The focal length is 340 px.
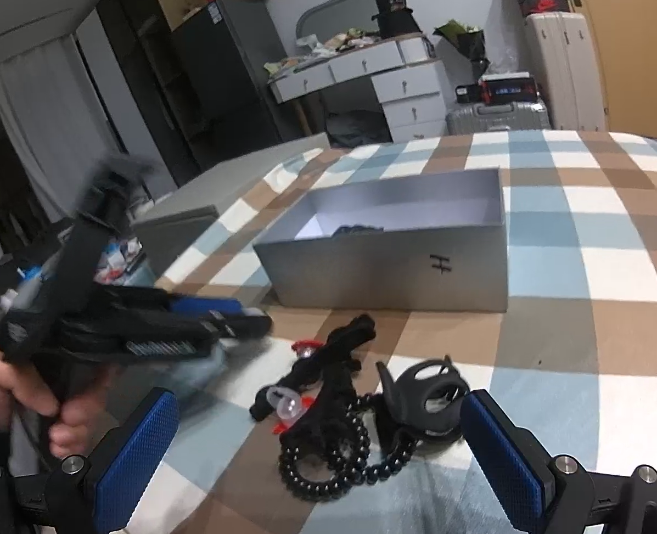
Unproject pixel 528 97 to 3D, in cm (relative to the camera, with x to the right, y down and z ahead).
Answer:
(83.3, -72.5, 110.6)

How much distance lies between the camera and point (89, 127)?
256.6 centimetres

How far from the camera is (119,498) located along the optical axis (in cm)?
5.9

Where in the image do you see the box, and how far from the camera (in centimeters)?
[394,268], 21.5 centimeters

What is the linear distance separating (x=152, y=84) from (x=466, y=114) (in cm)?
238.0

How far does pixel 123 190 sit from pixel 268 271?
143 mm

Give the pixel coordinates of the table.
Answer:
[641, 252]

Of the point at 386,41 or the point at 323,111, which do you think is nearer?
the point at 386,41

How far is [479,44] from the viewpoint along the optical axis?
141.3cm

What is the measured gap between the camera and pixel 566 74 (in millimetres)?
1064

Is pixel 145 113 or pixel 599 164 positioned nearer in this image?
pixel 599 164

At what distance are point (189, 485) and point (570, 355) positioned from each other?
237 mm

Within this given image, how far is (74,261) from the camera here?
13.1 centimetres

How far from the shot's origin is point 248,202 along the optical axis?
55.4cm

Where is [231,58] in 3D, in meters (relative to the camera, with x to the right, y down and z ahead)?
(-0.588, -1.312, 1.766)

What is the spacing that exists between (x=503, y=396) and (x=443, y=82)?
1816mm

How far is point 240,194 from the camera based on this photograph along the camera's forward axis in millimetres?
555

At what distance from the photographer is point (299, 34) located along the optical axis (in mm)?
1904

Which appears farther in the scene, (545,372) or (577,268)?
(577,268)
